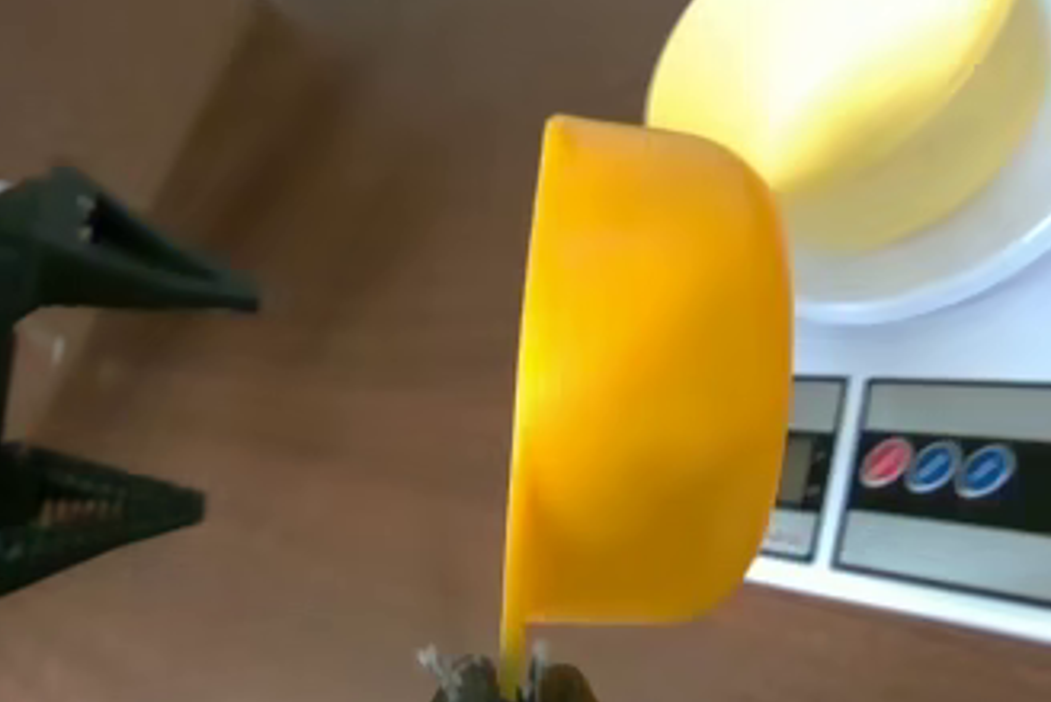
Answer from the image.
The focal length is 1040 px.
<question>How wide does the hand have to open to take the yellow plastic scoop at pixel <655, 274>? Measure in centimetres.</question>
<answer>2.9 centimetres</answer>
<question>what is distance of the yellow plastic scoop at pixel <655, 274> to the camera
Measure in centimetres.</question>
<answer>10.8 centimetres</answer>
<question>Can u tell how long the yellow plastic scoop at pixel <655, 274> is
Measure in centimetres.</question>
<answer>5.4 centimetres</answer>
